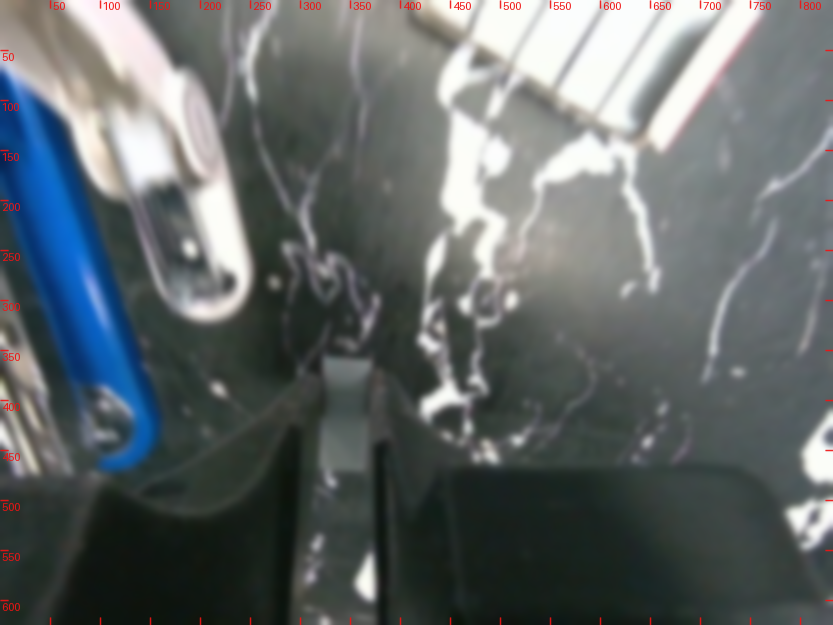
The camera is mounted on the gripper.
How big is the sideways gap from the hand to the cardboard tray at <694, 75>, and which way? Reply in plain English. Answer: Probably 0.085 m to the right.
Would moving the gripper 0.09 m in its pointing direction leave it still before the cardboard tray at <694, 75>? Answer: no
